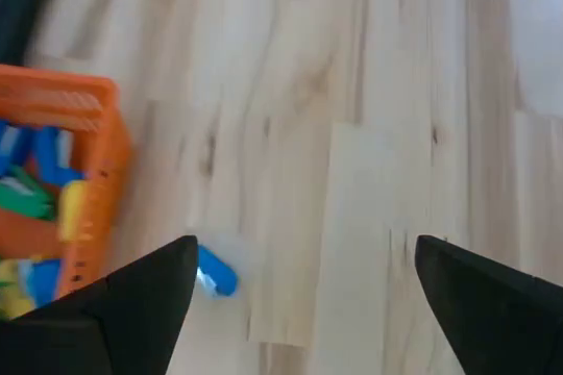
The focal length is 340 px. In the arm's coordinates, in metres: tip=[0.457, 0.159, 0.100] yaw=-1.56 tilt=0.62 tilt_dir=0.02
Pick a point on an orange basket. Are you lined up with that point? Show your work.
Orange basket: at (37, 98)
Spot straight below the gripper: (297, 267)
Gap right in the image: about -0.152 m
Gap up in the image: about 0.094 m
Image right, in the arm's axes = (cos(yaw), sin(yaw)) = (cos(-1.56), sin(-1.56)) = (0.011, -1.000)
Image up, in the arm's axes = (-sin(yaw), cos(yaw)) = (1.000, 0.011)
Move = gap right * image right + gap up * image up = -0.152 * (0.011, -1.000) + 0.094 * (1.000, 0.011) = (0.092, 0.153) m
New position = tip + move = (0.457, 0.159) + (0.092, 0.153) = (0.549, 0.312) m
Length of the move = sqrt(0.092^2 + 0.153^2) = 0.179 m
Lined up (within 0.02 m)? 0.179 >= 0.02, so no
